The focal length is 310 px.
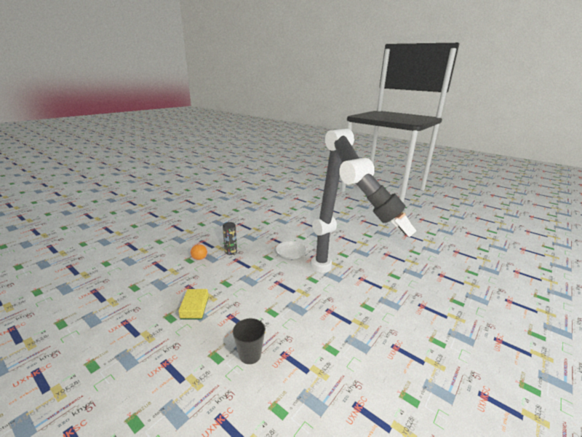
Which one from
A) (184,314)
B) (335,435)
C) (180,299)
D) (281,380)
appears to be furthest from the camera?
(180,299)

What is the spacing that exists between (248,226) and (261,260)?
311 mm

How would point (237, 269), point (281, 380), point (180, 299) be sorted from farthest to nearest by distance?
point (237, 269) > point (180, 299) > point (281, 380)

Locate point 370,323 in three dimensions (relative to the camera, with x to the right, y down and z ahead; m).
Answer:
(0.250, 0.328, 0.975)

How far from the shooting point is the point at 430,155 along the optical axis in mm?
1946

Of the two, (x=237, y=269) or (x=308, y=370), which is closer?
(x=308, y=370)

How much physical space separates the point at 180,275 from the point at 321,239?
0.547 m

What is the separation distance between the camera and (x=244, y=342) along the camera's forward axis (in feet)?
2.550

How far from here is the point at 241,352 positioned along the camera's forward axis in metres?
0.809

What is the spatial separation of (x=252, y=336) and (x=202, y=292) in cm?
26.0

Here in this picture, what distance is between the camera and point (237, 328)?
0.836 m

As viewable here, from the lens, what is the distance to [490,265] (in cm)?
127.9

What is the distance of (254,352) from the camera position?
0.806m

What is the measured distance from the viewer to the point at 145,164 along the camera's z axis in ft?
7.942

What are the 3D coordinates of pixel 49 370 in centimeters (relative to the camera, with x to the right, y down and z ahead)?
(-62.3, 39.1, 80.1)

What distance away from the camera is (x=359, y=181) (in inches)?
31.97

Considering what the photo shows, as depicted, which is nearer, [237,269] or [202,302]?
[202,302]

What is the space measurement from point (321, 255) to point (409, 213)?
78.1cm

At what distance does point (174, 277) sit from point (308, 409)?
68.3 centimetres

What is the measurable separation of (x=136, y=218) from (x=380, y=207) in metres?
1.287

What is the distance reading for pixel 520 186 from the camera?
217.0cm

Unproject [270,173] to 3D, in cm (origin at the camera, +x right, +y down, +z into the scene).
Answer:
(-15.2, -32.9, 228.4)

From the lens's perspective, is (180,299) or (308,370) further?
(180,299)
